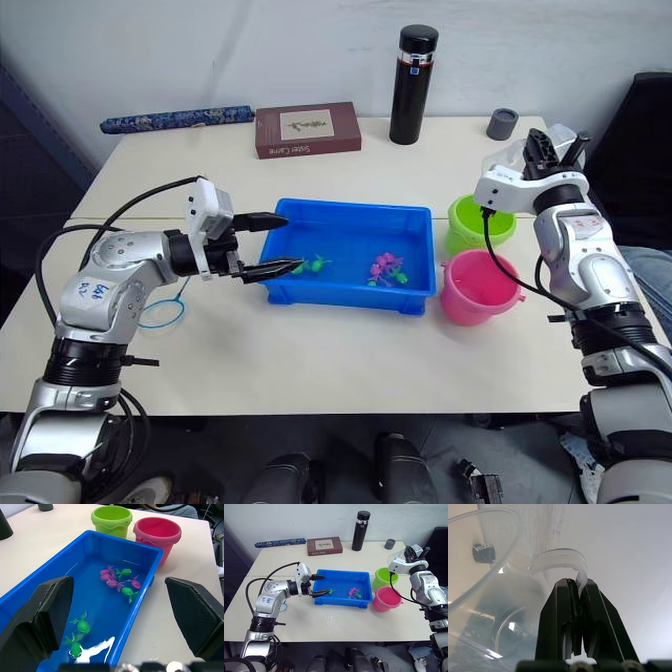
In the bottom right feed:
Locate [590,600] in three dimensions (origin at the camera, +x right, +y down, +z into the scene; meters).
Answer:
(0.014, 0.007, 0.065)

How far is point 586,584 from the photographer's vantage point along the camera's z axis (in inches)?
2.89

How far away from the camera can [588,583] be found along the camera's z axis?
0.245ft

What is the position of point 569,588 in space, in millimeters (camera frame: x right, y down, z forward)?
(5, 1, 73)

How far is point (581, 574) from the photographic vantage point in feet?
0.247

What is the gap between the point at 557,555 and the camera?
78mm

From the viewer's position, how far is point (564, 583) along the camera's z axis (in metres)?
0.074

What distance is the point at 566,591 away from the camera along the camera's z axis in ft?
0.226

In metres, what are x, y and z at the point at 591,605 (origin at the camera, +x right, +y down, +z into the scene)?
(0.015, 0.009, 0.063)

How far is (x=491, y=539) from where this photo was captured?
0.184 meters

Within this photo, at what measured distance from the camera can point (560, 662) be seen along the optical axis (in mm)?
52

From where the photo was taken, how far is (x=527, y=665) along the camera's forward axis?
0.045 metres

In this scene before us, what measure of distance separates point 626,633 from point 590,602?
0.021 meters

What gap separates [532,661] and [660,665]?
1.82 inches
